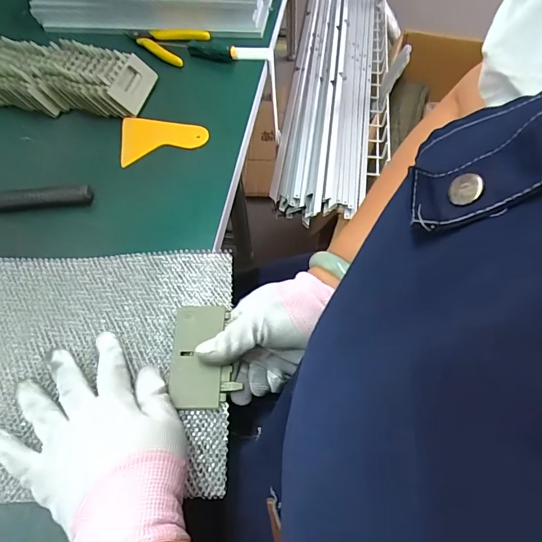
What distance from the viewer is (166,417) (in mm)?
274

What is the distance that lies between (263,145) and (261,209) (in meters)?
0.303

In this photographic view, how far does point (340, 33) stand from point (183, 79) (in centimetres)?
48.6

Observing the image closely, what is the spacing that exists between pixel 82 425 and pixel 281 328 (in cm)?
15.4

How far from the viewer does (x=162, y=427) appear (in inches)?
10.40

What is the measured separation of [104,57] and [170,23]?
0.145 meters

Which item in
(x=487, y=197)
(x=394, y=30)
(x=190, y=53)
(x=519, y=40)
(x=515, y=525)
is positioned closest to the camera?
(x=515, y=525)

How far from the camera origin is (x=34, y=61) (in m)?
0.492

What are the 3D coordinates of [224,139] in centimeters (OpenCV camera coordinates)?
(-6.8, -19.4, 59.9)

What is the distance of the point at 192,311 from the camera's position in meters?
0.345

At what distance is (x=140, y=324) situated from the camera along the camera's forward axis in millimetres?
347

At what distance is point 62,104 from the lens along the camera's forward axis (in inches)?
19.63

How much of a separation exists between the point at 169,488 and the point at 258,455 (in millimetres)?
97

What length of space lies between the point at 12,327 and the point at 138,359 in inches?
4.66

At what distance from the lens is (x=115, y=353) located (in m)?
0.313

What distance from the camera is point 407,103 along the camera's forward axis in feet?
3.248

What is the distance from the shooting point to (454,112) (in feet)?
1.029

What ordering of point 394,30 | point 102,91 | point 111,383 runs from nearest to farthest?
point 111,383 → point 102,91 → point 394,30

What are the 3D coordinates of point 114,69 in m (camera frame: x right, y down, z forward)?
(-0.191, -0.245, 0.492)

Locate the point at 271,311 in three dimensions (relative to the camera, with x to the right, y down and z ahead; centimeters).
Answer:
(0.1, 3.1, 30.5)

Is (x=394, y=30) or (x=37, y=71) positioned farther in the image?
(x=394, y=30)

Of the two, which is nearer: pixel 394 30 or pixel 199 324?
pixel 199 324

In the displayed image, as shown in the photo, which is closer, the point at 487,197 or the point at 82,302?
the point at 487,197
